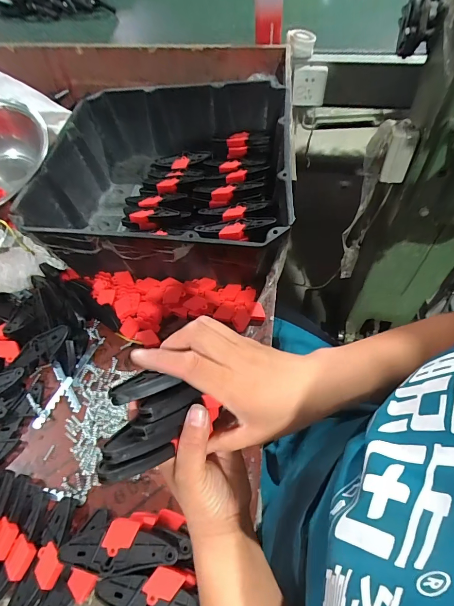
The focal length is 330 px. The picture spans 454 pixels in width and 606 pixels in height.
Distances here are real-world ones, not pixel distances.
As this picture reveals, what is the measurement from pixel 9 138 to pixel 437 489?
2.885 feet

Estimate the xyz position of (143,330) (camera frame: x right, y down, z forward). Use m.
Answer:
(-0.139, 0.048, 0.565)

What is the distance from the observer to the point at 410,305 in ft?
3.252

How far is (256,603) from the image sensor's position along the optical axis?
0.761 ft

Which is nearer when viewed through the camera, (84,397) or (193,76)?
(84,397)

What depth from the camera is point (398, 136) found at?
660 mm

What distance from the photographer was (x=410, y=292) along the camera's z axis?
936mm

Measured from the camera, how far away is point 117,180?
85.5cm

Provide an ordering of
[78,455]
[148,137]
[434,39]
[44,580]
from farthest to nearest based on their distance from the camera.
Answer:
[148,137] > [434,39] > [78,455] > [44,580]

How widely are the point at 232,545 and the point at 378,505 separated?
138 millimetres

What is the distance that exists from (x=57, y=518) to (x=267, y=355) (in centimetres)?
35.7

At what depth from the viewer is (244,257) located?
521mm

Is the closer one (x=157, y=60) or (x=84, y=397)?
(x=84, y=397)

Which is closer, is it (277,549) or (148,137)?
(277,549)

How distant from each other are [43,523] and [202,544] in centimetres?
26.7

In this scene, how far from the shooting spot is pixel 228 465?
28.7 centimetres

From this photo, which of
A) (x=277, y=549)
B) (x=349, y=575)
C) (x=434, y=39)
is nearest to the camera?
(x=349, y=575)

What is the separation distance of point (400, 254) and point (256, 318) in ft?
1.614

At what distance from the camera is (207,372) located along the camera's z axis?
23.1 cm

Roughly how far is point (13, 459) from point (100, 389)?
0.143m

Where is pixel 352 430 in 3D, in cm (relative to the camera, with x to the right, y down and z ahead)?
(12.2, 12.4, 31.1)

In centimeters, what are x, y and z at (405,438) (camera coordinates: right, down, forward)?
(11.4, 8.6, 20.2)

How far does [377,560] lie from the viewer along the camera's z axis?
0.494 feet
